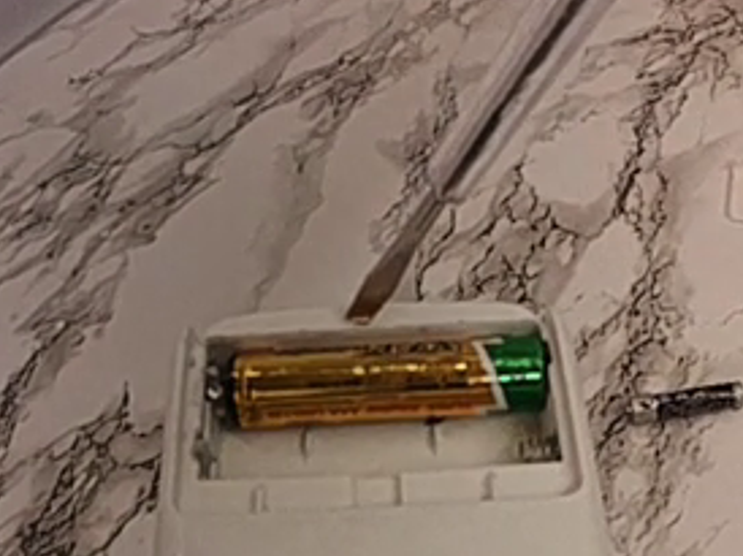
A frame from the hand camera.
Query: Work out how long the gold cylindrical battery at x=489, y=372 is.
Options: 23 mm | 42 mm
Result: 42 mm
Query: Width of the gold cylindrical battery at x=489, y=372 please. (Unit: mm)
Result: 11 mm.
Query: If I'm looking through this camera, how far away is the gold cylindrical battery at x=489, y=372?
Options: 55 mm | 119 mm | 256 mm | 26 mm
Result: 119 mm
